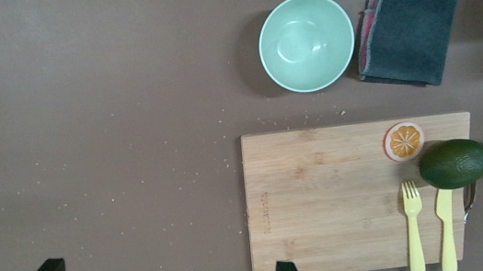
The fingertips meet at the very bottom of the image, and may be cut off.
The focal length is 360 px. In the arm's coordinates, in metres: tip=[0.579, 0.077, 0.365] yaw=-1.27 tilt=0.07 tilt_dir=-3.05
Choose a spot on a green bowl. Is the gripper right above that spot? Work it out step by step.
Green bowl: pixel (306, 44)
Where the gripper would land: (191, 134)
Gap right in the image ≈ 0.160 m
Gap up in the image ≈ 0.126 m
Image right, in the arm's axes = (cos(yaw), sin(yaw)) = (cos(-1.27), sin(-1.27)) = (0.296, -0.955)
Image up, in the arm's axes = (-sin(yaw), cos(yaw)) = (0.955, 0.296)
Move = gap right * image right + gap up * image up = 0.160 * (0.296, -0.955) + 0.126 * (0.955, 0.296) = (0.168, -0.116) m
Target = tip + move = (0.579, 0.077) + (0.168, -0.116) = (0.747, -0.039) m
Distance to move = sqrt(0.168^2 + (-0.116)^2) = 0.204 m
Lined up (within 0.02 m)? 0.204 >= 0.02, so no
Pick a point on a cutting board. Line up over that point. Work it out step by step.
Cutting board: pixel (324, 194)
Where the gripper would land: (191, 134)
Gap right in the image ≈ 0.196 m
Gap up in the image ≈ -0.090 m
Image right, in the arm's axes = (cos(yaw), sin(yaw)) = (cos(-1.27), sin(-1.27)) = (0.296, -0.955)
Image up, in the arm's axes = (-sin(yaw), cos(yaw)) = (0.955, 0.296)
Move = gap right * image right + gap up * image up = 0.196 * (0.296, -0.955) + (-0.090) * (0.955, 0.296) = (-0.028, -0.214) m
Target = tip + move = (0.579, 0.077) + (-0.028, -0.214) = (0.551, -0.137) m
Distance to move = sqrt((-0.028)^2 + (-0.214)^2) = 0.216 m
Lined up already (within 0.02 m)? 0.216 >= 0.02, so no
